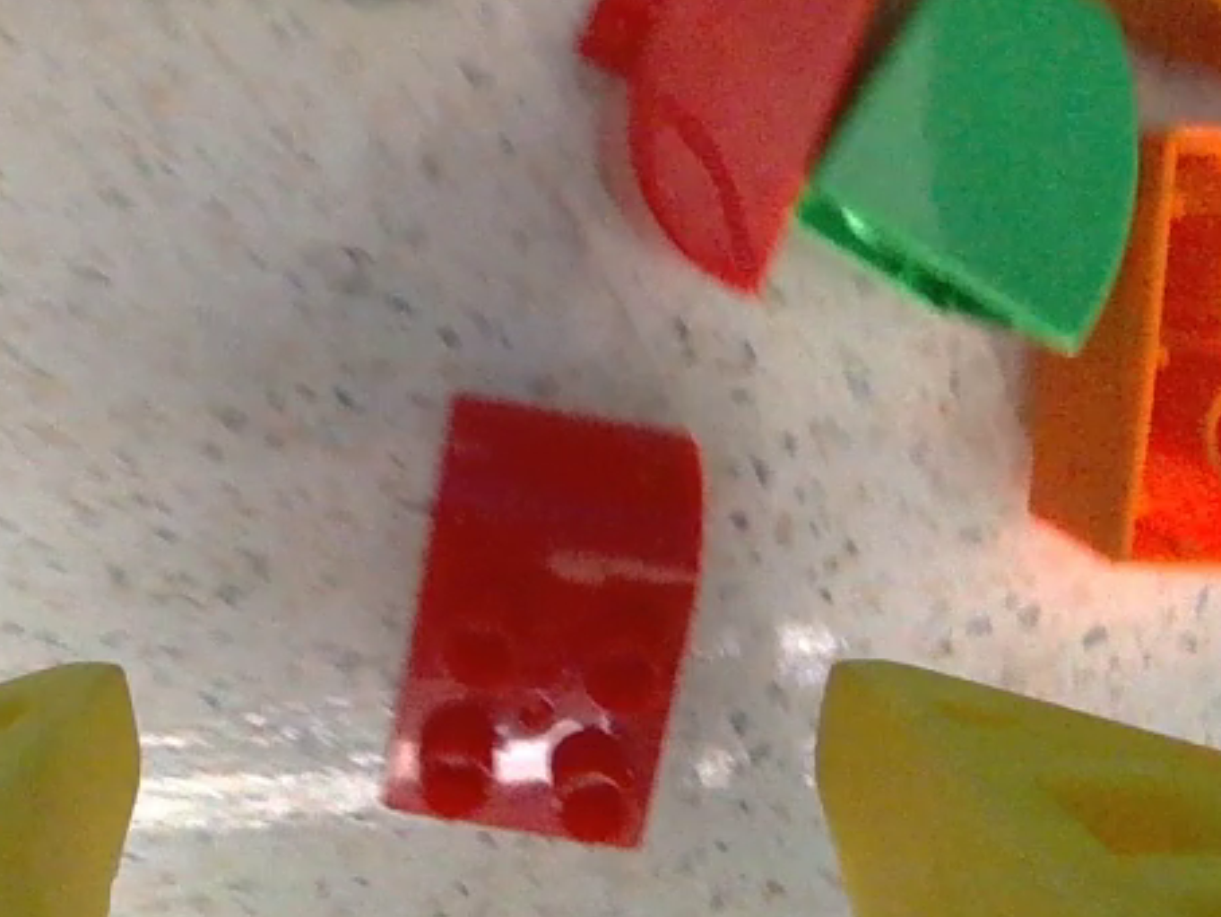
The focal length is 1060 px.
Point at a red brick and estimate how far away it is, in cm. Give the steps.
Location: (549, 617)
Edge pixels: (515, 829), (588, 418)
Apparent size = √((588 - 515)² + (829 - 418)²) = 417 px
Actual size ≈ 4.9 cm
Distance = focal length × actual size / apparent size = 1060 × 4.9 / 417 = 12.5 cm
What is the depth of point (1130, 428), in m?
0.112
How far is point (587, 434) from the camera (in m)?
0.131
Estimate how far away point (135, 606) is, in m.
0.141
